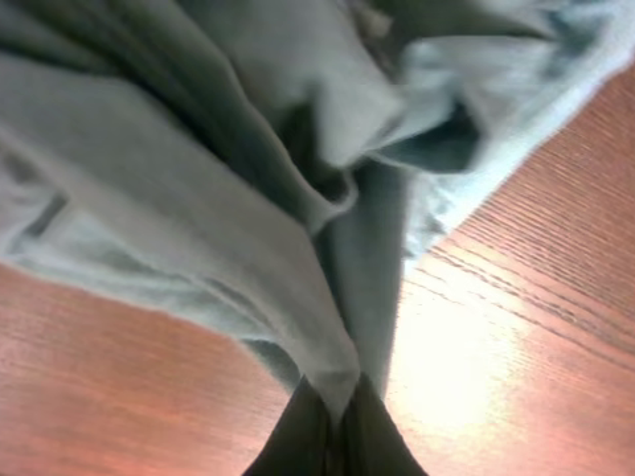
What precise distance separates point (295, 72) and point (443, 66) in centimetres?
5.5

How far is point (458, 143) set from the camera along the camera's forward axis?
0.573 feet

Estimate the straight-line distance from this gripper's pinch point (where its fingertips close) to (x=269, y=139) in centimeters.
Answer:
10.6

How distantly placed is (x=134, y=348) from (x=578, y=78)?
256 millimetres

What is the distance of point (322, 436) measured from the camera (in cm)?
6.5

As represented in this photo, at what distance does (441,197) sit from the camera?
0.623 feet

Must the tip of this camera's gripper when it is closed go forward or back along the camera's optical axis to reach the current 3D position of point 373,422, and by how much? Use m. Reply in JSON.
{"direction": "back", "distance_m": 0.027}

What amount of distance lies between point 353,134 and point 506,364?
0.165 m

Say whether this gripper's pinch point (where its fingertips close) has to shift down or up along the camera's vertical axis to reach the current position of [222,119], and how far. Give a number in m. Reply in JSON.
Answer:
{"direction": "up", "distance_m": 0.081}

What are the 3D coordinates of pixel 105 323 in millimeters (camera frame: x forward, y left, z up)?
(240, 117, -47)

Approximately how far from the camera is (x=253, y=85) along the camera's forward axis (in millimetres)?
164

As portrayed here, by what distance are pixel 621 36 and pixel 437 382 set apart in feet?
0.635

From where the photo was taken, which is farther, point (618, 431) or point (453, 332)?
point (618, 431)

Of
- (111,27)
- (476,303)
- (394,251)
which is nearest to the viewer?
(111,27)

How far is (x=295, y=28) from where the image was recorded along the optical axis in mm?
154

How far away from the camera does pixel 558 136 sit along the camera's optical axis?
172 mm

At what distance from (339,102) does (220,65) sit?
0.151 feet

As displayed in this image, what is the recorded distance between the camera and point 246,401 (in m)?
0.269

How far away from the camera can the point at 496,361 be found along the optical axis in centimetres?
24.1

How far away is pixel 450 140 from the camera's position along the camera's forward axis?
0.175 metres

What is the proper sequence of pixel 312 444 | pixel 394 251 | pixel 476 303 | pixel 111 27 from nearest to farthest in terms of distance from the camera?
pixel 312 444 < pixel 111 27 < pixel 394 251 < pixel 476 303

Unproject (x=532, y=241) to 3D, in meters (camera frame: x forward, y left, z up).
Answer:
(0.198, -0.101, -0.002)

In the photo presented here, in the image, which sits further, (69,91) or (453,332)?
(453,332)

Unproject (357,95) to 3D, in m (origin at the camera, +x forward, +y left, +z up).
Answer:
(0.162, -0.015, 0.054)

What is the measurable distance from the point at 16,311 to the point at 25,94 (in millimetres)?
131

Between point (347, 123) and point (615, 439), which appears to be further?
point (615, 439)

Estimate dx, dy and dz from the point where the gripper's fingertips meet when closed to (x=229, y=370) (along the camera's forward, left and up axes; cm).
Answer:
(16.0, 5.5, -4.4)
